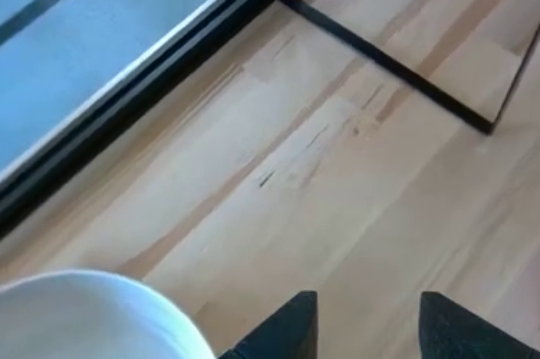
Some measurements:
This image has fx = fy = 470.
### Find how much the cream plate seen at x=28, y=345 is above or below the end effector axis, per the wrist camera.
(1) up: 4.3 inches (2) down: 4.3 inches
2

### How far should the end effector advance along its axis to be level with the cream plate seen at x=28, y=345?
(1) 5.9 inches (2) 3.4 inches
1

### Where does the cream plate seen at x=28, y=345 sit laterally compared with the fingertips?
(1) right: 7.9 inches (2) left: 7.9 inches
2

